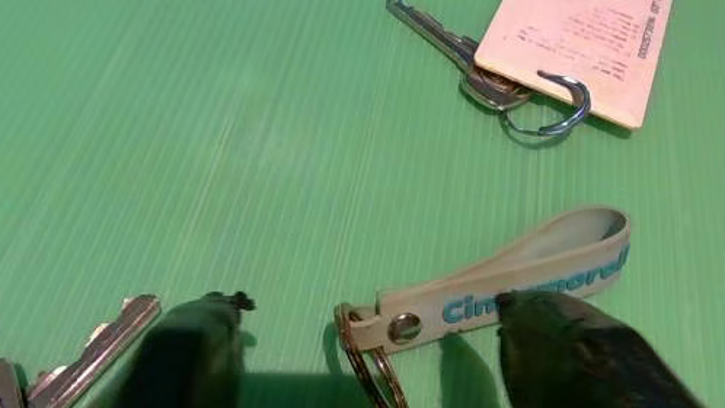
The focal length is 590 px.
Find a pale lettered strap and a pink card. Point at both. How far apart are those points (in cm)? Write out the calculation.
Pale lettered strap: at (575, 255), depth: about 12.4 cm
Pink card: at (584, 12), depth: about 17.0 cm
Offset across the image: about 7.4 cm
Depth offset = 17.0 - 12.4 = 4.6 cm
Distance = sqrt(offset across the image^2 + depth offset^2) = sqrt(7.4^2 + 4.6^2) = 8.7 cm
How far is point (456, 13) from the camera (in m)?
0.171
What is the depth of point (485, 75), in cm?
15.8
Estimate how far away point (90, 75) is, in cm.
14.9
